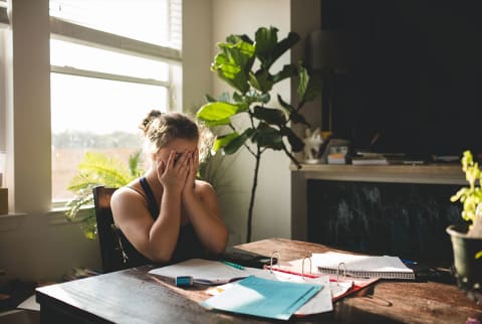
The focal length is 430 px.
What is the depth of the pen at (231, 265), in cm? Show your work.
Edge pixels: (220, 261), (244, 268)
Physical span parallel to the image plane ≈ 7.6 cm
Span in pixels = √((244 - 220)² + (268 - 261)²) = 25 px
Distance from the camera = focal length · physical span / span in pixels = 430 · 7.6 / 25 = 130.7 cm
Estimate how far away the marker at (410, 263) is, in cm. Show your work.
Edge pixels: (401, 259), (417, 264)
Physical span parallel to the image plane ≈ 5.3 cm
Span in pixels = √((417 - 401)² + (264 - 259)²) = 17 px
Distance from the camera = focal length · physical span / span in pixels = 430 · 5.3 / 17 = 134.1 cm
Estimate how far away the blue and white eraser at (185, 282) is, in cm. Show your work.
Edge pixels: (175, 281), (193, 281)
Physical span parallel to the image plane ≈ 4.7 cm
Span in pixels = 193 - 175 = 18 px
Distance from the camera = focal length · physical span / span in pixels = 430 · 4.7 / 18 = 112.3 cm
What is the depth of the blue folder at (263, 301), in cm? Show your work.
Edge pixels: (203, 305), (323, 286)
Physical span parallel to the image plane ≈ 28.7 cm
Span in pixels = √((323 - 203)² + (305 - 286)²) = 121 px
Distance from the camera = focal length · physical span / span in pixels = 430 · 28.7 / 121 = 102.0 cm
